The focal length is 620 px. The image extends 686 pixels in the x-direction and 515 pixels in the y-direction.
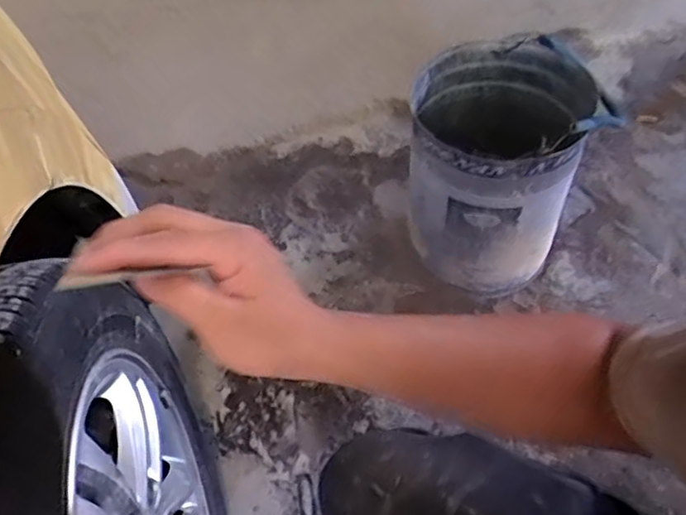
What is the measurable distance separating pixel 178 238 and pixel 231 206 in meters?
0.98

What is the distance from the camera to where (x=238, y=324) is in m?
0.35

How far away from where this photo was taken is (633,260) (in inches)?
44.88

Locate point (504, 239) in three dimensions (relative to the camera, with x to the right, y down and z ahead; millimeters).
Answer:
(260, -29, 994)

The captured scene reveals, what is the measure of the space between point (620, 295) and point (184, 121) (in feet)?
4.67

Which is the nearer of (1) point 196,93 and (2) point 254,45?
(2) point 254,45

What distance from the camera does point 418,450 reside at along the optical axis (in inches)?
27.09

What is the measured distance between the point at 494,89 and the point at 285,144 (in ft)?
1.69

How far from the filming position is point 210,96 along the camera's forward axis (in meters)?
1.89

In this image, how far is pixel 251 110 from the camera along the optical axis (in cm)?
185.0

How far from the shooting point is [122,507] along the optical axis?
57.4cm

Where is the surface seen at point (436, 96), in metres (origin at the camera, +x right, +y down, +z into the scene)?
(0.153, -0.264, 1.009)

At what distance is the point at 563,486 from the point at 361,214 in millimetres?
706

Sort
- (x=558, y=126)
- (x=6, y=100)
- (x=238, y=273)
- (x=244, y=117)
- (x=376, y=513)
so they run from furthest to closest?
(x=244, y=117)
(x=558, y=126)
(x=376, y=513)
(x=6, y=100)
(x=238, y=273)

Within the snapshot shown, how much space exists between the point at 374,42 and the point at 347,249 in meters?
0.59

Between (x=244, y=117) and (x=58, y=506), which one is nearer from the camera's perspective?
(x=58, y=506)

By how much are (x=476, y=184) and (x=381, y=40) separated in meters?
0.73

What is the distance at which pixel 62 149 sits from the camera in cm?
57.3

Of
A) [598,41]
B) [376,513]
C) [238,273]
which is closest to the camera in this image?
[238,273]

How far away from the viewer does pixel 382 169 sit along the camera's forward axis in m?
1.34

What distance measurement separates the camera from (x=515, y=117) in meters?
1.05

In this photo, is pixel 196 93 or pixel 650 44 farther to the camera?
pixel 196 93

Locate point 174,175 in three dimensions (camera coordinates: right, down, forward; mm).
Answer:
(-360, -176, 1313)
